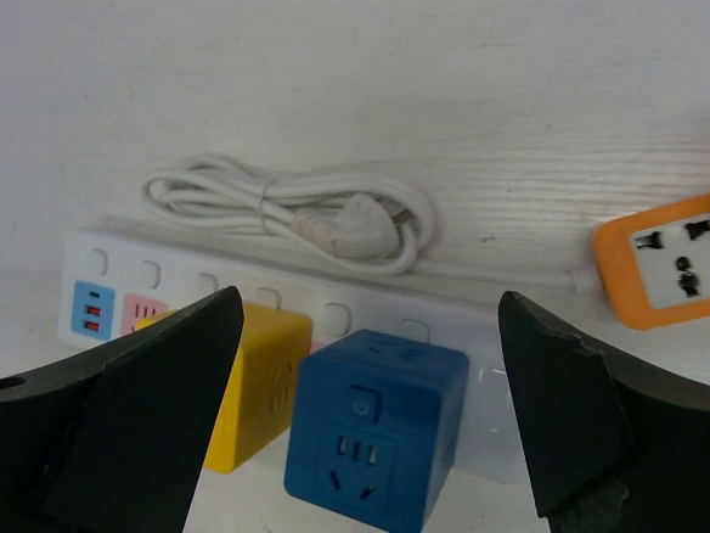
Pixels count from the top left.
Q: If the robot shifts sideways to the camera's right, does it go toward or away from the rectangular orange power strip located at (674, 262)? Answer in JSON.
A: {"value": "toward"}
Q: Was the camera aimed too far right to have the rectangular orange power strip located at (674, 262) centred? Answer in JSON.
A: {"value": "no"}
